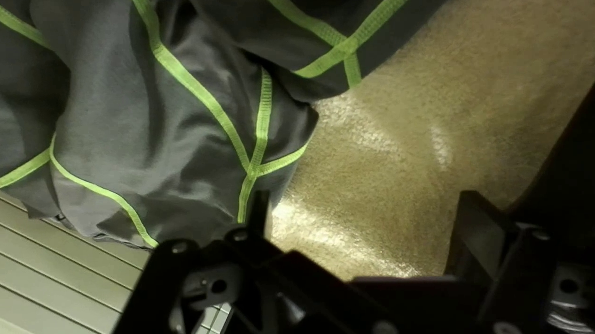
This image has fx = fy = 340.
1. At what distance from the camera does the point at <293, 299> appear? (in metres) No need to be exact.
The point at <293, 299> sits about 0.08m away.
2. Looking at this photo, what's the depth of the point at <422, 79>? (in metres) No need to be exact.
About 0.17m from the camera.
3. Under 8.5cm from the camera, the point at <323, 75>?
No
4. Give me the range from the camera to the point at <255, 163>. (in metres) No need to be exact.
Roughly 0.21m from the viewpoint.
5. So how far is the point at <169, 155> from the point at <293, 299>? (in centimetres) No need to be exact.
It comes to 15cm.
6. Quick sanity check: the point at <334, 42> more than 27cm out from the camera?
No
